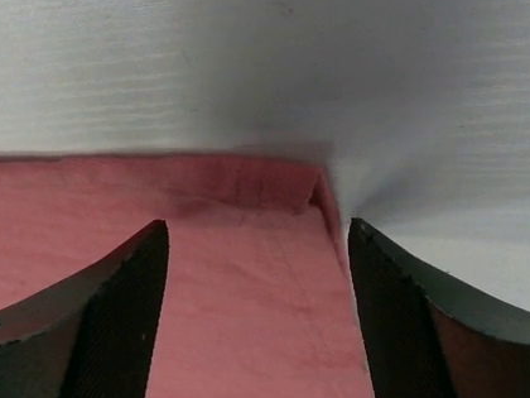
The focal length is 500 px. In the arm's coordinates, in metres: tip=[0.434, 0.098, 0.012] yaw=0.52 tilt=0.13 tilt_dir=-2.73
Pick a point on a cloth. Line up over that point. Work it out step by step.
Cloth: pixel (260, 359)
Where the gripper would land: (259, 215)
Error right in the picture ≈ -0.001 m
Error up in the picture ≈ -0.141 m
Picture right, in the arm's axes = (cos(yaw), sin(yaw)) = (cos(0.52), sin(0.52)) = (0.868, 0.497)
Picture up, in the arm's axes = (-sin(yaw), cos(yaw)) = (-0.497, 0.868)
Move = error right × picture right + error up × picture up = -0.001 × (0.868, 0.497) + (-0.141) × (-0.497, 0.868) = (0.069, -0.123) m
Goal = tip + move = (0.434, 0.098) + (0.069, -0.123) = (0.503, -0.025) m
Distance to move = √(0.069² + (-0.123)²) = 0.141 m
Lined up to begin with (within 0.02 m)? 0.141 ≥ 0.02, so no
